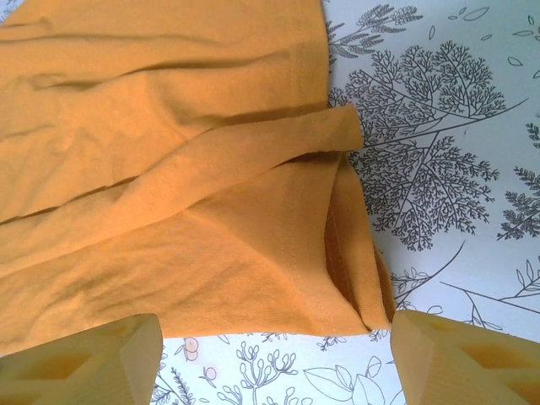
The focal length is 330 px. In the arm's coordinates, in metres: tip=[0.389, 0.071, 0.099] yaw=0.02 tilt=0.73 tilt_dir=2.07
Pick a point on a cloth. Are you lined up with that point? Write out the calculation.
Cloth: pixel (180, 186)
Where the gripper would land if lowered straight down: (327, 304)
Error right in the picture ≈ -0.084 m
Error up in the picture ≈ 0.065 m
Picture right, in the arm's axes = (cos(yaw), sin(yaw)) = (cos(0.02), sin(0.02)) = (1.000, 0.020)
Picture up, in the arm's axes = (-sin(yaw), cos(yaw)) = (-0.020, 1.000)
Move = error right × picture right + error up × picture up = -0.084 × (1.000, 0.020) + 0.065 × (-0.020, 1.000) = (-0.085, 0.063) m
Goal = tip + move = (0.389, 0.071) + (-0.085, 0.063) = (0.304, 0.134) m
Length of the move = √((-0.085)² + 0.063²) = 0.106 m
Lined up (within 0.02 m)? 0.106 ≥ 0.02, so no
